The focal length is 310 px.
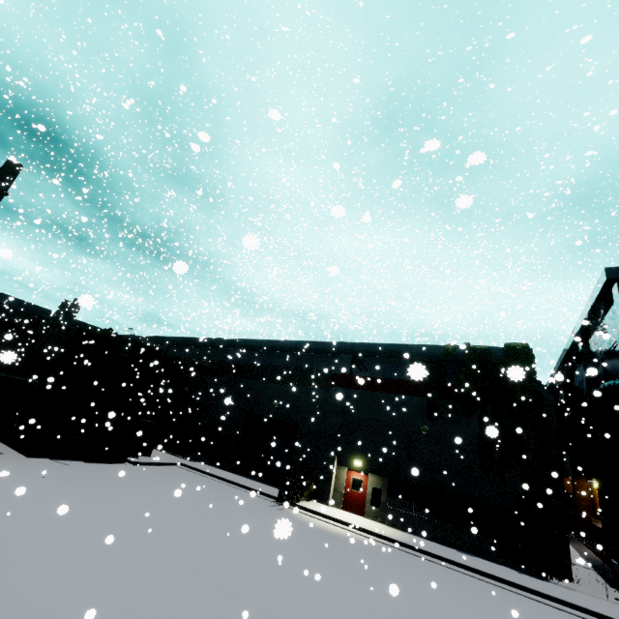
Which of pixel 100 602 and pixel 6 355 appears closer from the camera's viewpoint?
pixel 6 355

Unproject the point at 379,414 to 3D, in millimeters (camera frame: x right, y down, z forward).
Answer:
(4659, 6972, 20562)

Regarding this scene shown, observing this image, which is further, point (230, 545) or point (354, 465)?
point (354, 465)

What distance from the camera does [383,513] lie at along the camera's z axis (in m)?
18.2

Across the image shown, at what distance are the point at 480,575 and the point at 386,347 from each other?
12.5m

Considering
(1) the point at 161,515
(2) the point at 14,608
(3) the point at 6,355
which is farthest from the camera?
(1) the point at 161,515

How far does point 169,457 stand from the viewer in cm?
2503

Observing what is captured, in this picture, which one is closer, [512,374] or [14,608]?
[512,374]

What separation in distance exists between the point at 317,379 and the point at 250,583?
1546 cm

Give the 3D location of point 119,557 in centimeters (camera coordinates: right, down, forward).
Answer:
(-545, 711, 887)

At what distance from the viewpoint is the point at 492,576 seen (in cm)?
1319

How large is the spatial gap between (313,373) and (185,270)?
21578mm

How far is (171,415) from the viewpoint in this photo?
30.4 m

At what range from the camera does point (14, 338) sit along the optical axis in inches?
1256

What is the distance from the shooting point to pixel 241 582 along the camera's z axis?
8.89 m

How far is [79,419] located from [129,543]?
1308 centimetres

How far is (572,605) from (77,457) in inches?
1017

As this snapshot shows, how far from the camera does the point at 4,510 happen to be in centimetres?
1033

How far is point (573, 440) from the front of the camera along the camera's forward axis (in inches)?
1185

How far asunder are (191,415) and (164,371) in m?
6.86

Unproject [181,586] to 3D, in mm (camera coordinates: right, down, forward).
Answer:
(-3342, 7225, 8070)

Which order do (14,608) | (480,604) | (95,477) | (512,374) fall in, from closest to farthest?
(512,374) → (14,608) → (480,604) → (95,477)

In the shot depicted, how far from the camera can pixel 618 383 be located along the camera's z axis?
15.2 meters
